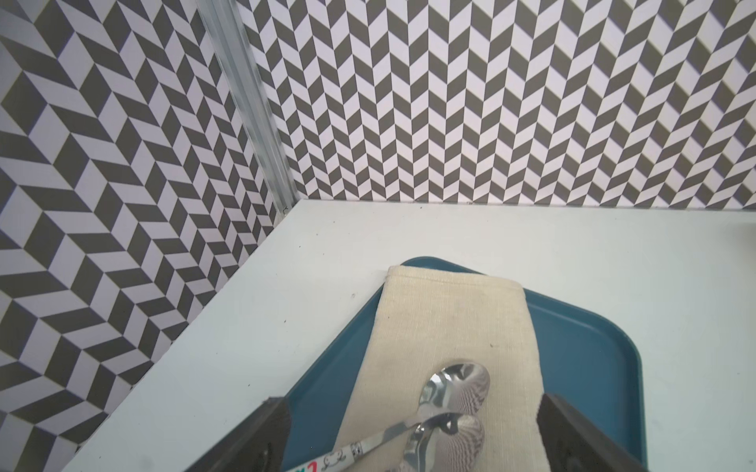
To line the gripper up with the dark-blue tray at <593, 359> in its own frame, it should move 6.5 in right and 3.5 in down.
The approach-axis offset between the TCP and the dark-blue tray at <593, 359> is 3.6 in.
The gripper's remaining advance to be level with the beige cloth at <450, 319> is 4.8 in.
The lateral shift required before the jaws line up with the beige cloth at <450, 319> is 2.0 in right.
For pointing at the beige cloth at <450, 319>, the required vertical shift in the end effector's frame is down.
